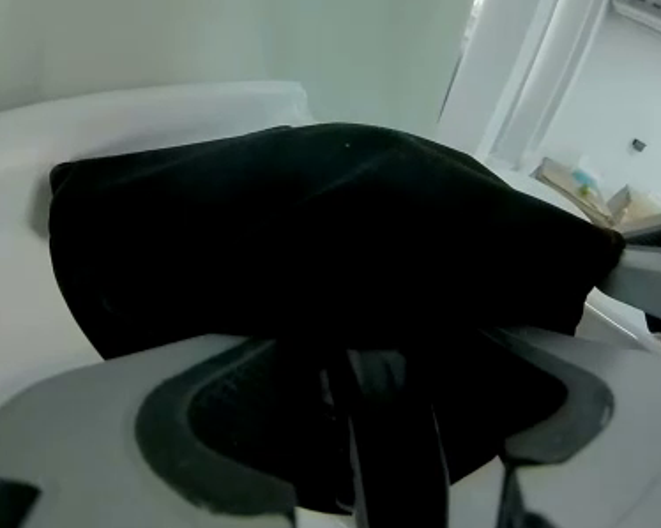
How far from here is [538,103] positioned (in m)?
1.261

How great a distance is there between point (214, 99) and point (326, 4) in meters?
0.318

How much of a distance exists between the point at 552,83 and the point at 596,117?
4.818 feet

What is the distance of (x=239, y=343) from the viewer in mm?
85

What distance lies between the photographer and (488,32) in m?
0.593

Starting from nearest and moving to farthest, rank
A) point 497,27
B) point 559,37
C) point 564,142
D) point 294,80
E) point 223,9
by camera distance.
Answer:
1. point 223,9
2. point 294,80
3. point 497,27
4. point 559,37
5. point 564,142

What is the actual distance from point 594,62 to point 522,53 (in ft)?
8.318

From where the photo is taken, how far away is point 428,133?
0.872 metres

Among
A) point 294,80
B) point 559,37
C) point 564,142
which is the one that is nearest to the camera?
point 294,80

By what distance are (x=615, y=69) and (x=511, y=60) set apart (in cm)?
273.5

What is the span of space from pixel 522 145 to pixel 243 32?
6.671 feet

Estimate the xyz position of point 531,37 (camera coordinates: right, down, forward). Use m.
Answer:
(0.683, -0.751, 0.536)

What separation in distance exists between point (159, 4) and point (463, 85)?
0.976 metres

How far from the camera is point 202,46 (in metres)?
0.289

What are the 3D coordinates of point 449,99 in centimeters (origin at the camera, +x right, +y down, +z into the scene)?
(45.4, -62.4, 82.7)

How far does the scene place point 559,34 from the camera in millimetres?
874

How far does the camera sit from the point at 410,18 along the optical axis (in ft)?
1.467

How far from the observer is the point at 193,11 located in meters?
0.244

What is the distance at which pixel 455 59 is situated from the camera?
0.652 m

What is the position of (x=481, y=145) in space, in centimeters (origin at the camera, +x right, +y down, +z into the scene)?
(58.2, -43.9, 85.1)

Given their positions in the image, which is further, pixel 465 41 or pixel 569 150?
pixel 569 150

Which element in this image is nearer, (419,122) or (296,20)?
(296,20)

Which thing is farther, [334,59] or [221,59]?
[334,59]
